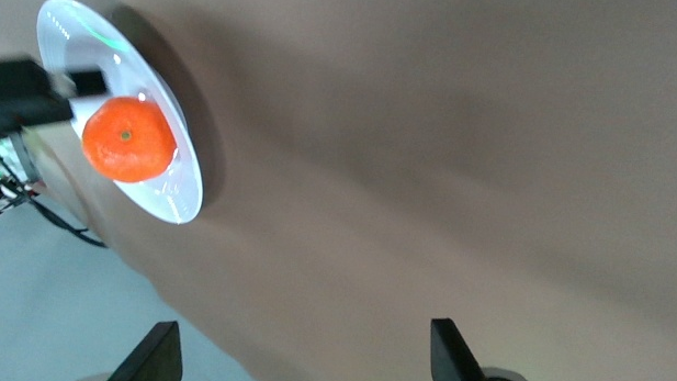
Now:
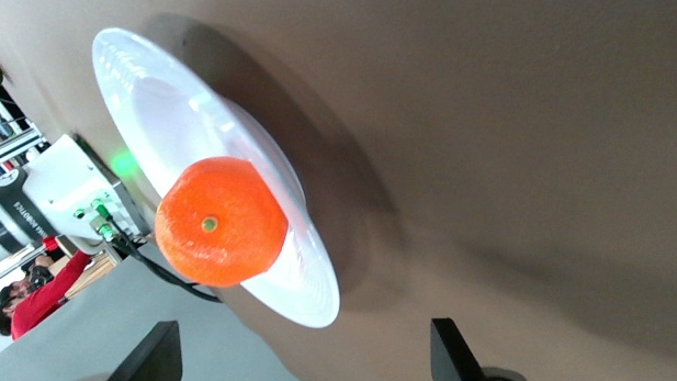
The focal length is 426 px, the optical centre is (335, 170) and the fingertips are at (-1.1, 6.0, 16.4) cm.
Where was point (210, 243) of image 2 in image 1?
[125, 148]
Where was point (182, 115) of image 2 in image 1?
[105, 65]
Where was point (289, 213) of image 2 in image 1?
[177, 137]
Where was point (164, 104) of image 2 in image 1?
[91, 55]
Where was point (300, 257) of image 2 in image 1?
[180, 171]
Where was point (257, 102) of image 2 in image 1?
[162, 64]
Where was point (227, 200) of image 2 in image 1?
[139, 121]
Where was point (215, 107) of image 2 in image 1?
[137, 59]
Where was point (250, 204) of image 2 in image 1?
[153, 126]
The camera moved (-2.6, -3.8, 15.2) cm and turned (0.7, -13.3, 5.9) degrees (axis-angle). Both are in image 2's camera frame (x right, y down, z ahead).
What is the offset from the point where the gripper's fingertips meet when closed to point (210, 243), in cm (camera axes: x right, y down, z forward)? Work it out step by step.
Same point in image 1: (125, 148)
Lens distortion: small
Without the rotation = (125, 148) rotated by (-0.7, 13.3, -5.9) degrees = (236, 170)
Parallax in y = 170 - 243 = -73 px
Pixels from centre = 170 - 170 = 0 px
Depth = (focal length · move down - pixels from centre · move ahead) / parallax = (426 · (-3.8) - 0 · 15.2) / (-73) = (-1618.8 - 0) / (-73) = -1618.8 / (-73) = 22.2 cm
Right of the camera = (x - centre x) · depth / focal length = (210 - 335) · 22.2 / 426 = -6.5 cm
Down from the camera = (y - centre y) · depth / focal length = (243 - 170) · 22.2 / 426 = 3.8 cm
Offset = (right, down, depth) - fingertips = (-6.5, 3.8, 22.2) - (-1.1, 6.0, 16.4) = (-5.4, -2.2, 5.8) cm
Is that point where the fingertips would close? no
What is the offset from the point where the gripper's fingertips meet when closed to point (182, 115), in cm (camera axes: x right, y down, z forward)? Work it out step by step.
Same point in image 1: (105, 65)
Lens distortion: small, but the point shifts too little to triangulate reliably
Depth by eye ≈ 28.4 cm
Right of the camera = (x - centre x) · depth / focal length = (182 - 335) · 28.4 / 426 = -10.2 cm
Down from the camera = (y - centre y) · depth / focal length = (115 - 170) · 28.4 / 426 = -3.7 cm
Offset = (right, down, depth) - fingertips = (-10.2, -3.7, 28.4) - (-1.1, 6.0, 16.4) = (-9.1, -9.7, 12.0) cm
Is that point where the fingertips would close? no
